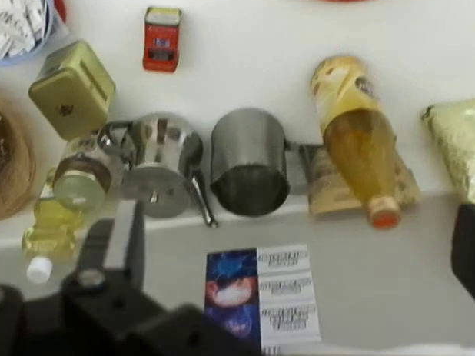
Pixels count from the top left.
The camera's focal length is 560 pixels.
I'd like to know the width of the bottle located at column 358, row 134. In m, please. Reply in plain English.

roughly 0.072 m

